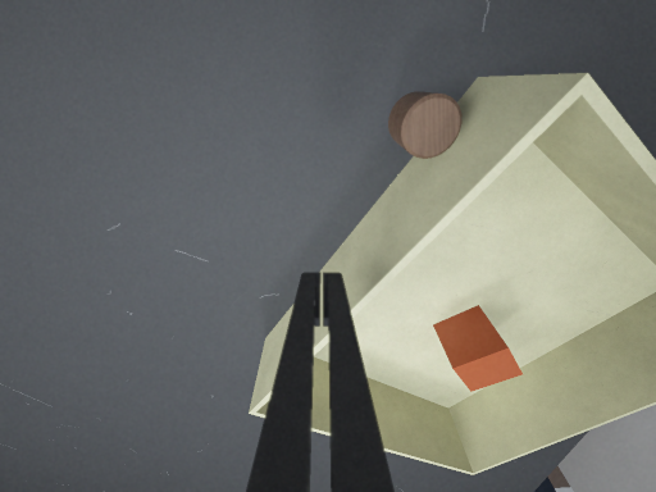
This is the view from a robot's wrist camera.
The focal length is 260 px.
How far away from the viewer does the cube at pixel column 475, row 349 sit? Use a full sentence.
In camera coordinates, the cube at pixel column 475, row 349 has a depth of 182 mm.
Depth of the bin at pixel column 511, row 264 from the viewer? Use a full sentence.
In this image, the depth of the bin at pixel column 511, row 264 is roughly 182 mm.
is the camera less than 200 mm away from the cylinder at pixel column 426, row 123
yes
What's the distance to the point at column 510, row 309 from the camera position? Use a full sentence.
Seen from the camera, the point at column 510, row 309 lies at a depth of 207 mm.
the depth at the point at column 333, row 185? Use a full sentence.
The photo places the point at column 333, row 185 at a depth of 152 mm.
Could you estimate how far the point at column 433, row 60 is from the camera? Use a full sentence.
The depth of the point at column 433, row 60 is 120 mm.
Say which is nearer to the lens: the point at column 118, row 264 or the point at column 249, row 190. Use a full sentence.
Comparing the point at column 118, row 264 with the point at column 249, row 190, the nearer to the camera is the point at column 249, row 190.
